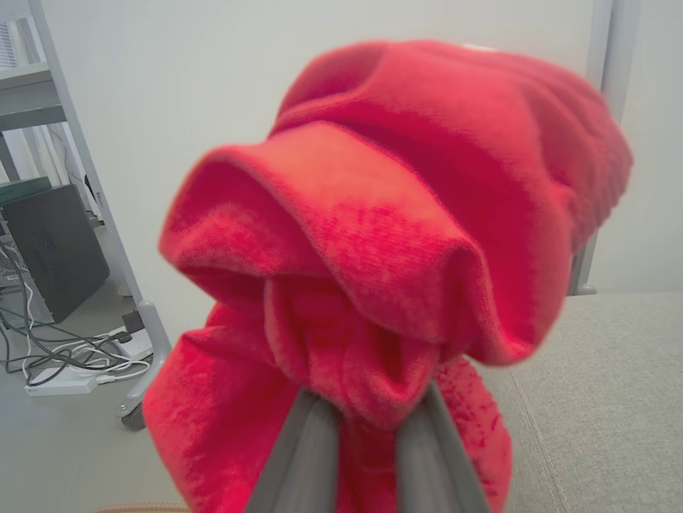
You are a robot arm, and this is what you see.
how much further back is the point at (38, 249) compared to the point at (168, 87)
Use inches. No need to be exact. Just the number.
25
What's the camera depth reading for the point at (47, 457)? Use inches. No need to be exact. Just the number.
30
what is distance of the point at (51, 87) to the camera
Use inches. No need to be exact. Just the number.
27
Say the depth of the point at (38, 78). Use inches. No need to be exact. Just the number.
26
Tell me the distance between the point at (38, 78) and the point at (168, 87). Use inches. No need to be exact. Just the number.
10
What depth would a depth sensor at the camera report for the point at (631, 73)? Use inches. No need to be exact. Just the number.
22
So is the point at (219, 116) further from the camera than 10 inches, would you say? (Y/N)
Y
